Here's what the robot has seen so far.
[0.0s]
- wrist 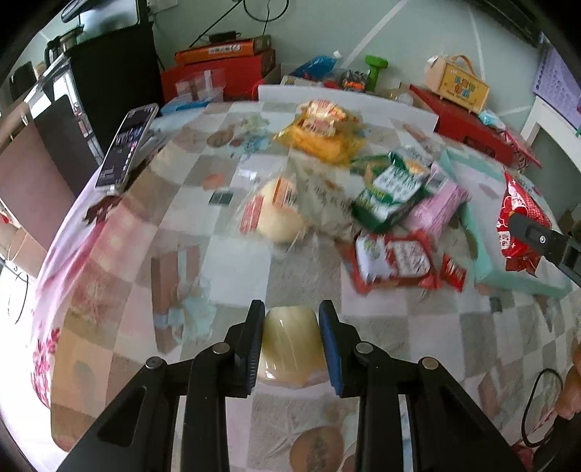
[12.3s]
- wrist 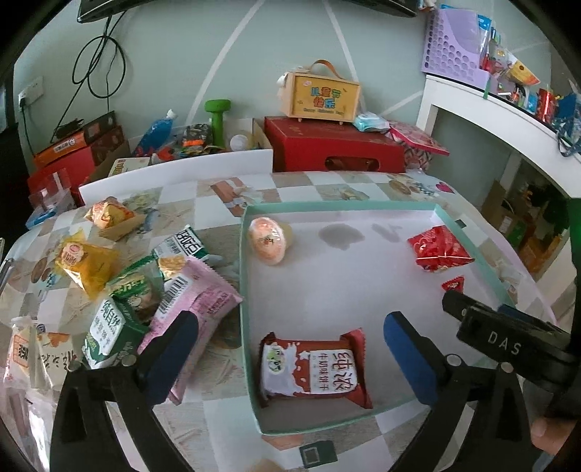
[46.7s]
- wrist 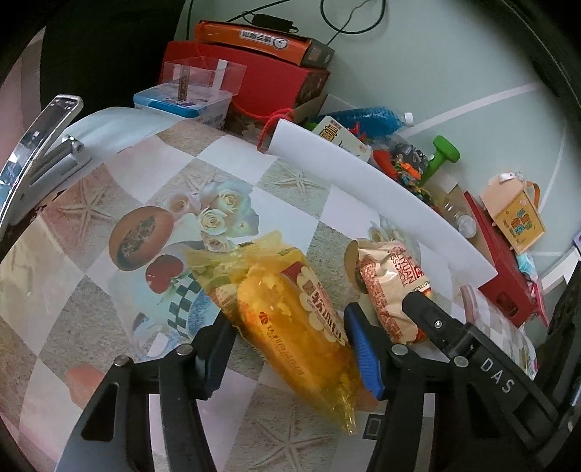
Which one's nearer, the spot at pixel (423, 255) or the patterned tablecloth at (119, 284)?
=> The patterned tablecloth at (119, 284)
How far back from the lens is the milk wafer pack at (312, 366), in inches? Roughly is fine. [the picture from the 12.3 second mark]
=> Approx. 5 in
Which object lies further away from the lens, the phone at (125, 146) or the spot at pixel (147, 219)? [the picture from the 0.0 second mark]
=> The phone at (125, 146)
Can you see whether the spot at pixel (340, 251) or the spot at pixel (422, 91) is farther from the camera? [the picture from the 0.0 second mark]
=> The spot at pixel (422, 91)
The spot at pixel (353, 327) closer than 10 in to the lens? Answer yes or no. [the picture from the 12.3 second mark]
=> Yes
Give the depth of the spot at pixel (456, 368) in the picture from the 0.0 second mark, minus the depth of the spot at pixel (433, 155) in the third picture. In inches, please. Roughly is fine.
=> -10 in
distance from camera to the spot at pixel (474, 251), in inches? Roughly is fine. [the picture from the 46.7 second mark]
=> Approx. 10 in
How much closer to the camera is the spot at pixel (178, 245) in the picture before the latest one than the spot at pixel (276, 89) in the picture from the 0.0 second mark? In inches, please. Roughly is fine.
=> 7 in
